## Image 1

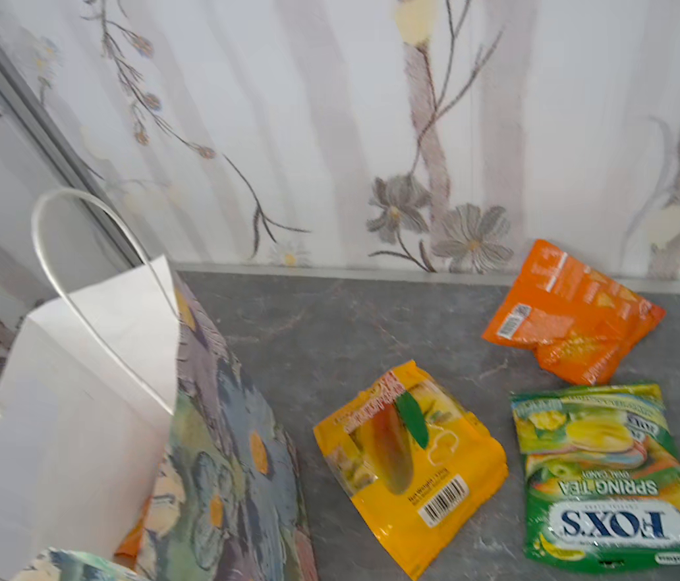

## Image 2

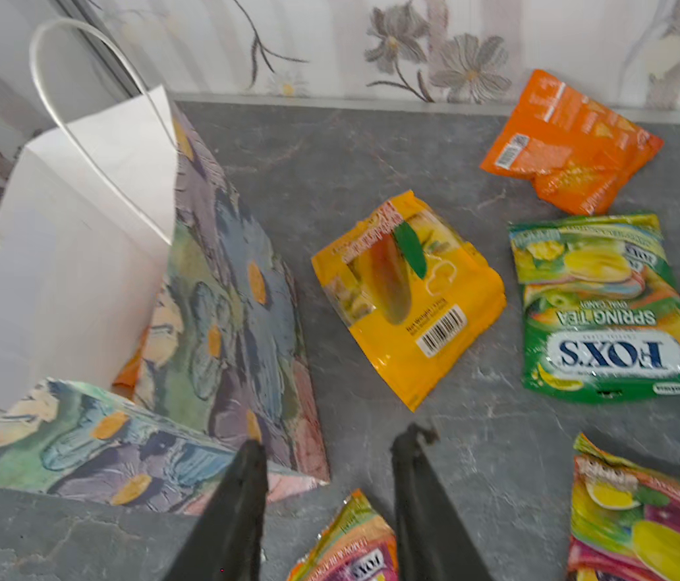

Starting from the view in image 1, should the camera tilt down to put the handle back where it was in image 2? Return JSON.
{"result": "yes"}
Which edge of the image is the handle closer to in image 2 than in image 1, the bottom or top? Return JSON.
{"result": "top"}
